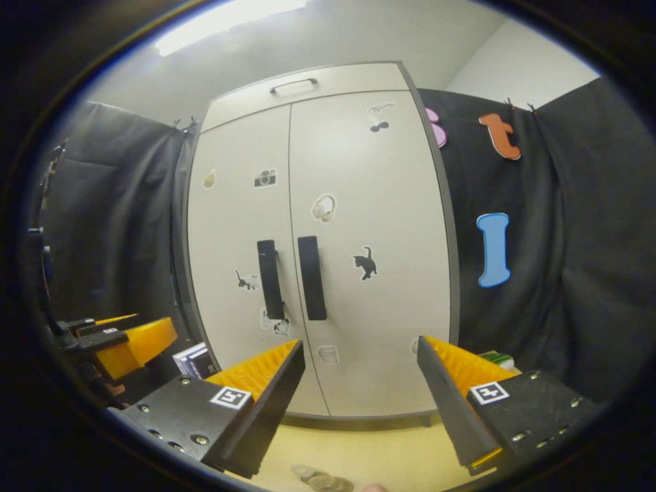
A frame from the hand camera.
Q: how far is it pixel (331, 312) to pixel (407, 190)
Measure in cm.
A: 26.4
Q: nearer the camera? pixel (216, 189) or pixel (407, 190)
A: pixel (407, 190)
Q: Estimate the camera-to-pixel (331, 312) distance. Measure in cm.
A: 35.5
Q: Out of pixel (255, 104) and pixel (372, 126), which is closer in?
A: pixel (372, 126)
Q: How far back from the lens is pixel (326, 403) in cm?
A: 36.2
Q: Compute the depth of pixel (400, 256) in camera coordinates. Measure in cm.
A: 33.1
